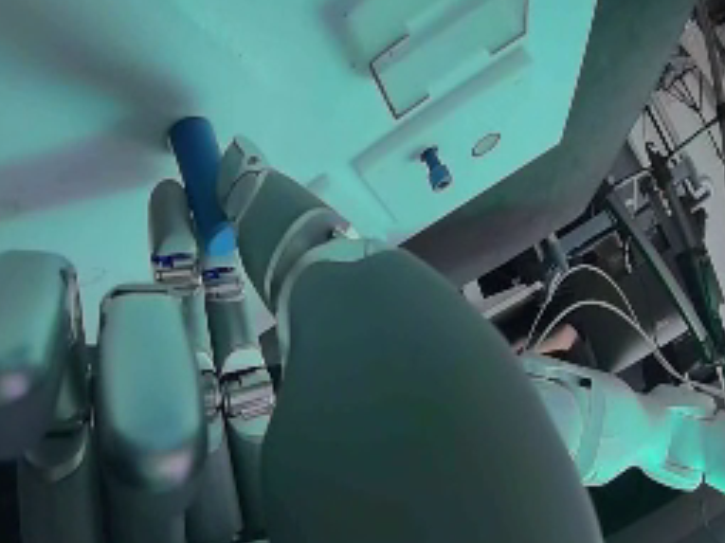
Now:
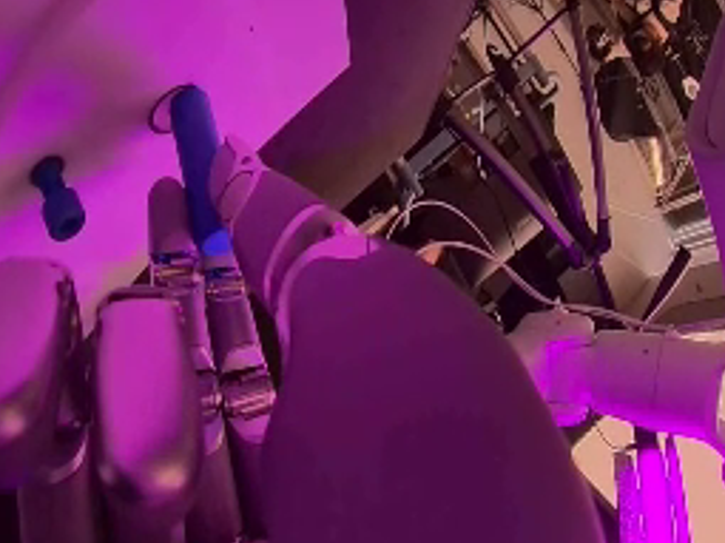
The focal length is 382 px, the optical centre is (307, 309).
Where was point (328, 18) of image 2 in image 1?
[558, 113]
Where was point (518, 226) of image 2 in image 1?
[663, 321]
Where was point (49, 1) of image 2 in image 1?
[473, 74]
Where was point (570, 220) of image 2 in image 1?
[705, 315]
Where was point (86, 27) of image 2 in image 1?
[479, 91]
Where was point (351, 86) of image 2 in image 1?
[553, 158]
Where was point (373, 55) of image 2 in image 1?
[572, 139]
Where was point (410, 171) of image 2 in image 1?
[559, 250]
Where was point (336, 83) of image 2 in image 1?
[547, 154]
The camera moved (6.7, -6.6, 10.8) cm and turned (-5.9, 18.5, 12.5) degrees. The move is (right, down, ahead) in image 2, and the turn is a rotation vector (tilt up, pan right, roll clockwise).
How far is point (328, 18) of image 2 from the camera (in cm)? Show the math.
Same point in image 1: (558, 113)
Lens distortion: too large to triangulate
Depth by eye: about 16.5 cm
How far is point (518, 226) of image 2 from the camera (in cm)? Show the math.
Same point in image 1: (663, 321)
Lens distortion: too large to triangulate
Depth by eye: about 133.5 cm
